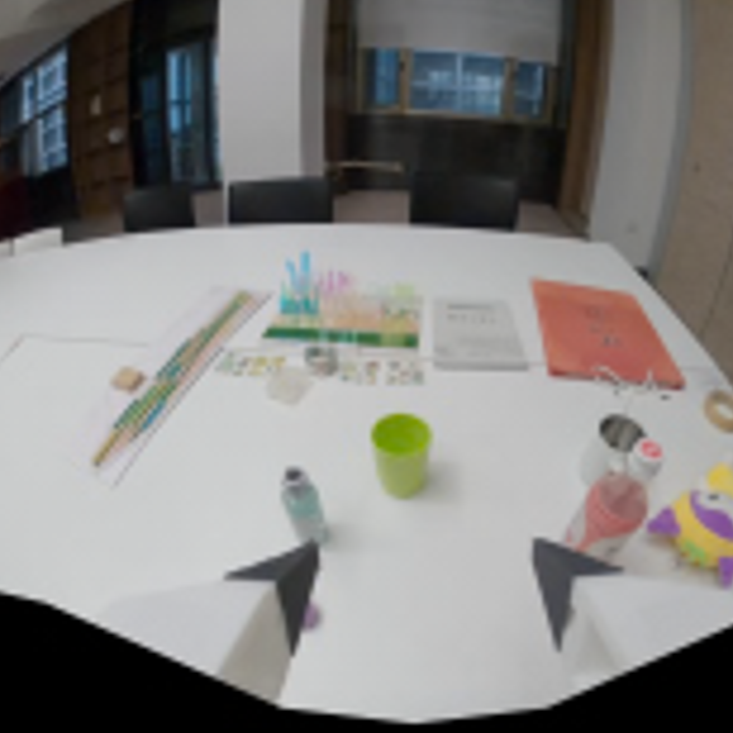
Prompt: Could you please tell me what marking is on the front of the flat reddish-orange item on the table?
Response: It has a few small dark marks that look like writing running down its middle.

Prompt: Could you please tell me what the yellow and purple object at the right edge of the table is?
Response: It looks like a stuffed toy.

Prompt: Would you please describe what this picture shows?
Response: A gripper with two dark-tipped jaws reaches over a white table holding a cup, bottles, a plush toy, papers and various craft-like items, with black chairs and windows behind.

Prompt: How far is the surface at (245, 425) from where the picture was taken? Reply in plain English.
Response: The range from the camera to the surface at (245, 425) is 0.62 m.

